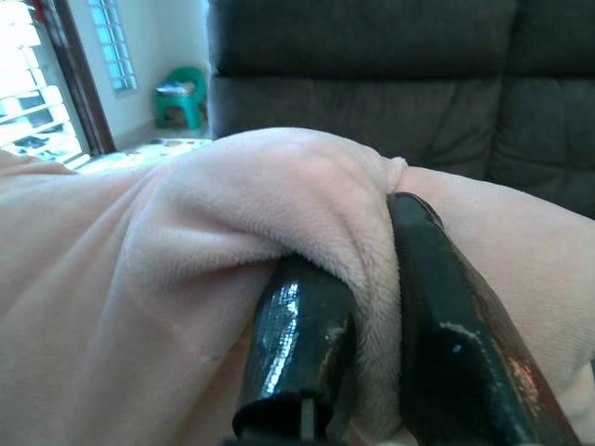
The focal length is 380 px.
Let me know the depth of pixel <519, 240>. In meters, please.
Approximately 0.087 m.
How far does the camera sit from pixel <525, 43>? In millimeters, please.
About 779 mm from the camera.
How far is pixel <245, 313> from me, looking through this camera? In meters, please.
Depth: 0.071 m.
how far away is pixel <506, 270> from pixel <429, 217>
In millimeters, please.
My estimate is 21 mm.
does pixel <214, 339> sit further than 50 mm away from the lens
yep
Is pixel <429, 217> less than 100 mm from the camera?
yep
